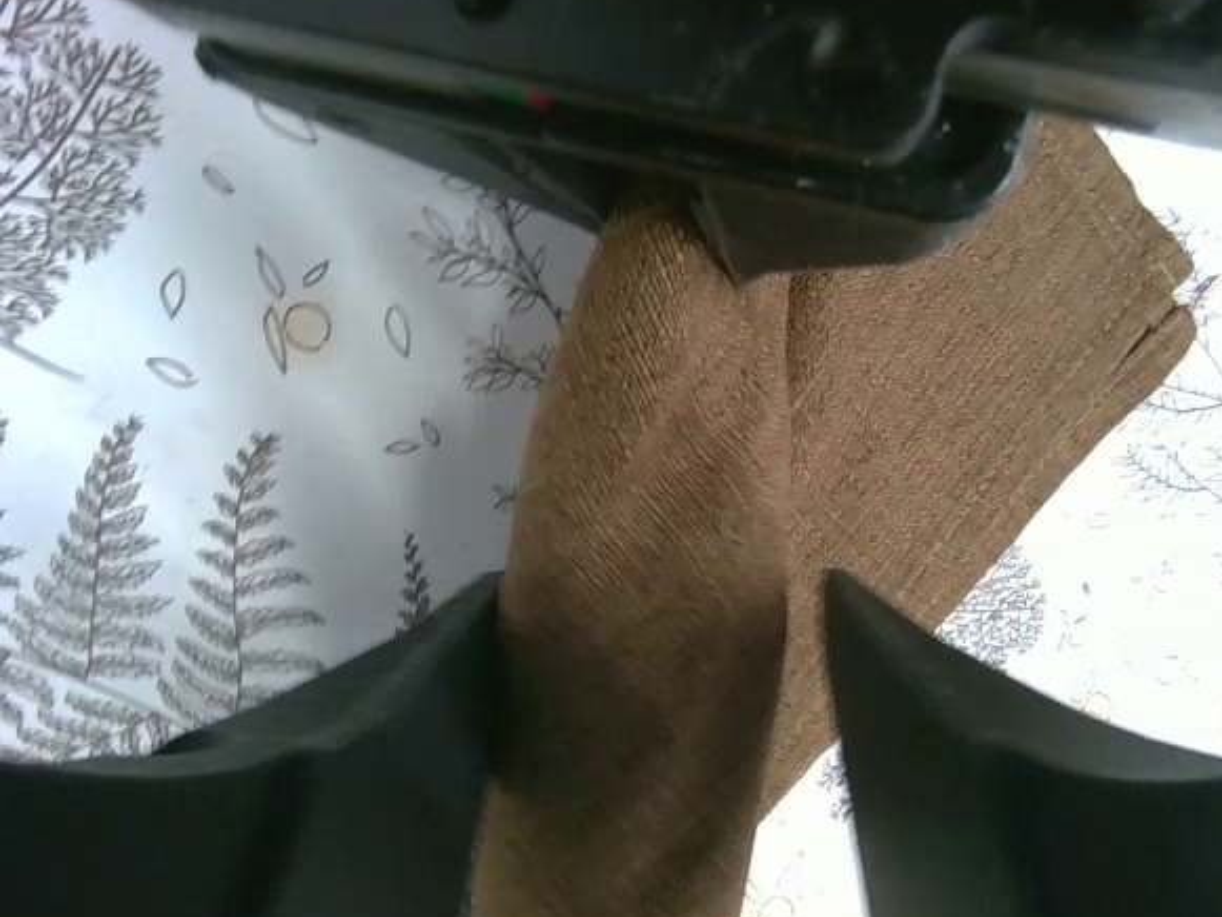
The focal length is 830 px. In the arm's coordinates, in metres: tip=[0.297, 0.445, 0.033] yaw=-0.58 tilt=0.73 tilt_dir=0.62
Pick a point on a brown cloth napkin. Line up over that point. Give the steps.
Brown cloth napkin: at (876, 423)
Where the gripper would land: (666, 590)
Error right in the picture ≈ 0.049 m
Error up in the picture ≈ 0.027 m
Picture right, in the arm's axes = (cos(yaw), sin(yaw)) = (cos(-0.58), sin(-0.58)) = (0.836, -0.548)
Picture up, in the arm's axes = (-sin(yaw), cos(yaw)) = (0.548, 0.836)
Move = error right * picture right + error up * picture up = 0.049 * (0.836, -0.548) + 0.027 * (0.548, 0.836) = (0.056, -0.004) m
Target = tip + move = (0.297, 0.445) + (0.056, -0.004) = (0.353, 0.441) m
Length of the move = sqrt(0.056^2 + (-0.004)^2) = 0.056 m
Lined up before moving (within 0.02 m)? 0.056 >= 0.02, so no
